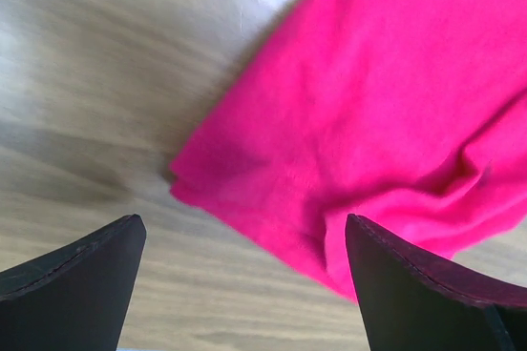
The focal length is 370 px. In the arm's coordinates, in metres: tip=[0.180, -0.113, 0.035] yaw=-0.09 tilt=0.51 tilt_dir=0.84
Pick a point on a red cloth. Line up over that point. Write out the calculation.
Red cloth: pixel (399, 104)
Where the gripper would land: (227, 191)
Offset right in the picture ≈ 0.083 m
Offset up in the picture ≈ 0.034 m
Picture right, in the arm's axes = (cos(yaw), sin(yaw)) = (cos(-0.09), sin(-0.09)) = (0.996, -0.090)
Picture up, in the arm's axes = (-sin(yaw), cos(yaw)) = (0.090, 0.996)
Move = offset right × picture right + offset up × picture up = 0.083 × (0.996, -0.090) + 0.034 × (0.090, 0.996) = (0.086, 0.026) m
Target = tip + move = (0.180, -0.113) + (0.086, 0.026) = (0.266, -0.087) m
Length of the move = √(0.086² + 0.026²) = 0.090 m
Lined up before moving (within 0.02 m)? 0.090 ≥ 0.02, so no
